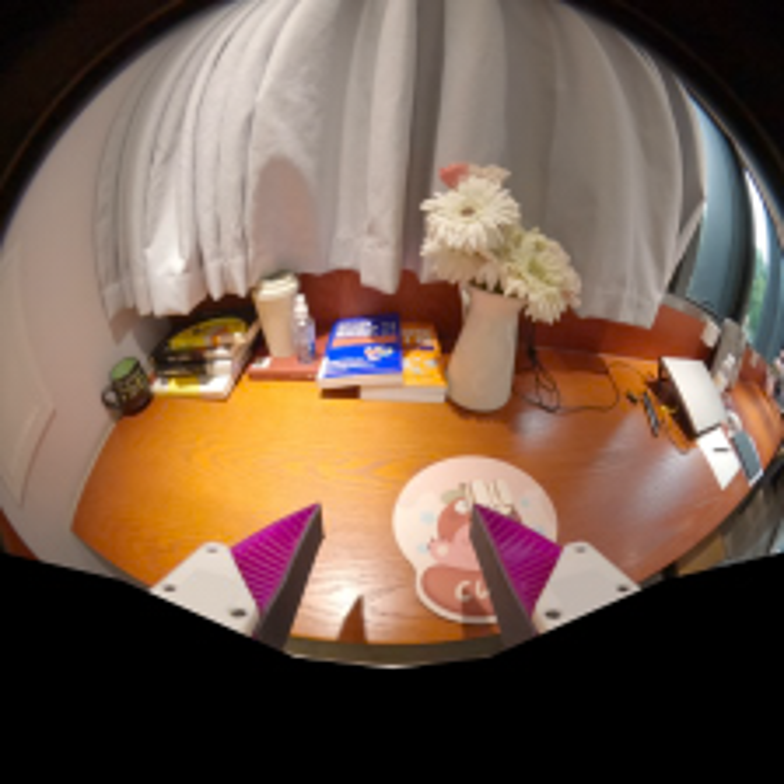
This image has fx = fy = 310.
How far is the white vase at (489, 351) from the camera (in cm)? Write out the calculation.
Actual size ≈ 9.3 cm
Edges: (456, 345), (511, 356)
Apparent size = sqrt((511 - 456)^2 + (356 - 345)^2) = 56 px
Depth = focal length * actual size / apparent size = 310 * 9.3 / 56 = 51.5 cm
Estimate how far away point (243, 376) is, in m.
0.580
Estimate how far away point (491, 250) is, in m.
0.320
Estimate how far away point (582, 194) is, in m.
0.372
